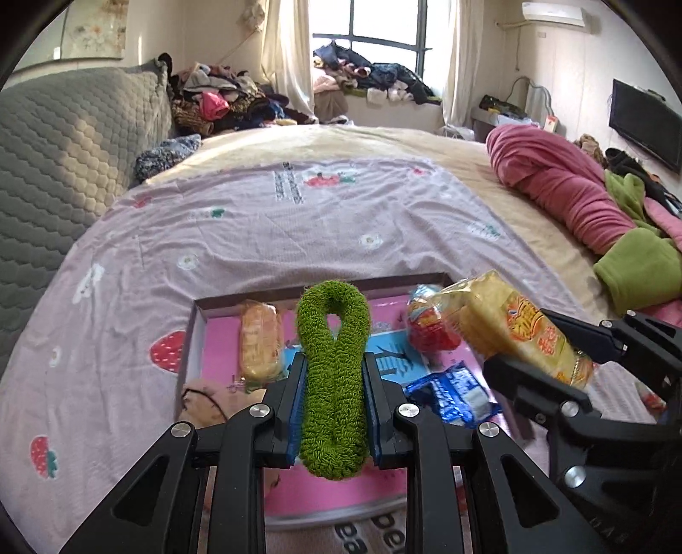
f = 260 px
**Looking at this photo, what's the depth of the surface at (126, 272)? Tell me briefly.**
Approximately 32.5 cm.

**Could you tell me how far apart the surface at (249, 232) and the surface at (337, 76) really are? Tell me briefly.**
Straight line: 241.2 cm.

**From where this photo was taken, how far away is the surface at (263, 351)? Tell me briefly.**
Close to 23.0 cm.

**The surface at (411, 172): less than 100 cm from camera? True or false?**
True

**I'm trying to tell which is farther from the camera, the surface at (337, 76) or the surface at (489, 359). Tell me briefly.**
the surface at (337, 76)

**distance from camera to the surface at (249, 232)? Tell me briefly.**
That's 39.5 cm.

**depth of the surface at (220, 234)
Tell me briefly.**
Close to 38.8 cm.

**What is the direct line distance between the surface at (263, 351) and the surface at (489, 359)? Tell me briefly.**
The distance is about 18.8 cm.

